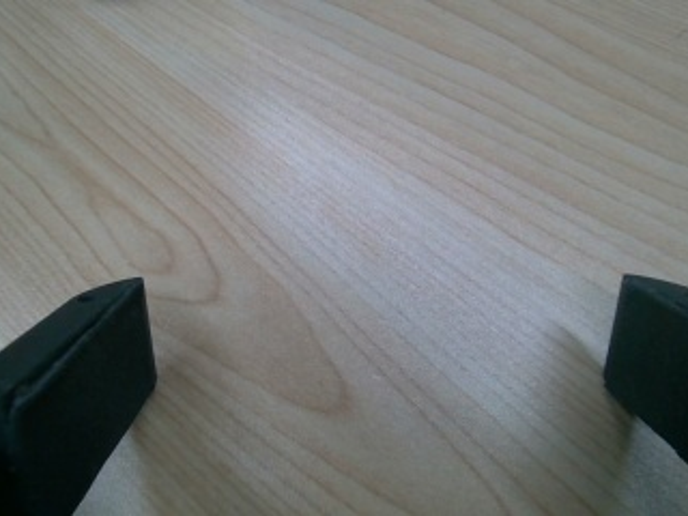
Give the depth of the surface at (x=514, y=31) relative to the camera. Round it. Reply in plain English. From the viewpoint of this photo, the surface at (x=514, y=31) is 0.15 metres away.
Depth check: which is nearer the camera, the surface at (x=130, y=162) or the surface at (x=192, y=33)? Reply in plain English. The surface at (x=130, y=162) and the surface at (x=192, y=33) differ in depth, and the closer of them is the surface at (x=130, y=162).
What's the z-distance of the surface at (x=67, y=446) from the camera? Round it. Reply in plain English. The z-distance from the camera to the surface at (x=67, y=446) is 0.06 metres.
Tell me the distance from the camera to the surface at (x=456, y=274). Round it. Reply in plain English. Measured from the camera, the surface at (x=456, y=274) is 0.11 metres away.
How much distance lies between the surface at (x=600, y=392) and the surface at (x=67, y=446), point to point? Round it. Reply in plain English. The distance of the surface at (x=600, y=392) from the surface at (x=67, y=446) is about 0.09 metres.
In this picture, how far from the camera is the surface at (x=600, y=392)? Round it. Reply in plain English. From the lens, the surface at (x=600, y=392) is about 0.10 metres away.
